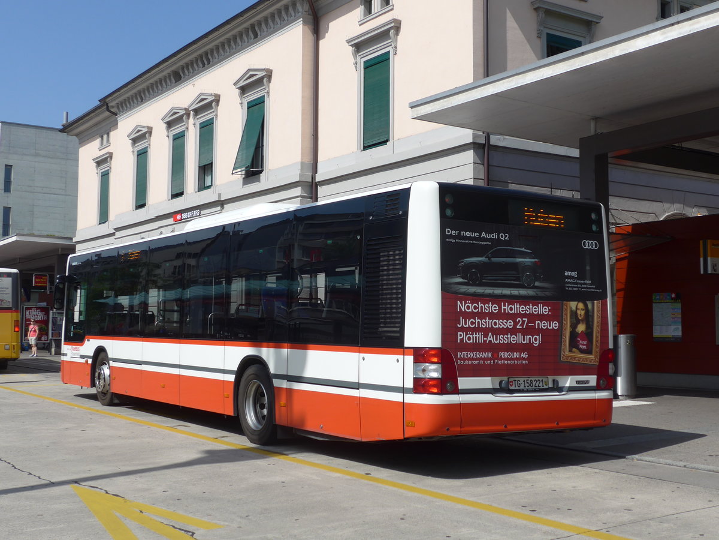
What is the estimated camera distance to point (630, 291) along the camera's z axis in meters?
18.4

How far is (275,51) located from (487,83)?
11020 mm

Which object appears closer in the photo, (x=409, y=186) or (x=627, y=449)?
(x=409, y=186)

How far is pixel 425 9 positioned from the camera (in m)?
18.5

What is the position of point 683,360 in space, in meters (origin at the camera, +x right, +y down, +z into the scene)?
(6.77, 1.88, 17.28)

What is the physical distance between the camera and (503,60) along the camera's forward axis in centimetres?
1750

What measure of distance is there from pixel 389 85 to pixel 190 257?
8.91 metres

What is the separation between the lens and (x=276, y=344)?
990cm

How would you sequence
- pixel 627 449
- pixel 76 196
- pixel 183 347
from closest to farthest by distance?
pixel 627 449 → pixel 183 347 → pixel 76 196

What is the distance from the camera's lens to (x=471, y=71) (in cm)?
1692

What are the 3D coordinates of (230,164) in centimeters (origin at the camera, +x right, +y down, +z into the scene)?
(-391, -320, 2523)

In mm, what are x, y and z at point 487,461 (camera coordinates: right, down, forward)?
(1411, 2112, 9141)

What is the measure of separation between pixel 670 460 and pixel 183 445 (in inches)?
222

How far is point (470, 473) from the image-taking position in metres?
8.40

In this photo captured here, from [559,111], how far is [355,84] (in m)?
7.00

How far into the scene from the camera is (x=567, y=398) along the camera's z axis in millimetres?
8719

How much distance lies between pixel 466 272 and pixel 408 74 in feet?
38.0

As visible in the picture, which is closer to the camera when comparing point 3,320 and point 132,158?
point 3,320

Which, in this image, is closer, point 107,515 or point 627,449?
point 107,515

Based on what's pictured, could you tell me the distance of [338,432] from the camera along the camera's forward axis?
8742 millimetres

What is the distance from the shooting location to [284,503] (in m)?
6.80

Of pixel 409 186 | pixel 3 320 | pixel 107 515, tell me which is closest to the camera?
pixel 107 515

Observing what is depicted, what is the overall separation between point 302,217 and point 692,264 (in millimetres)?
10536
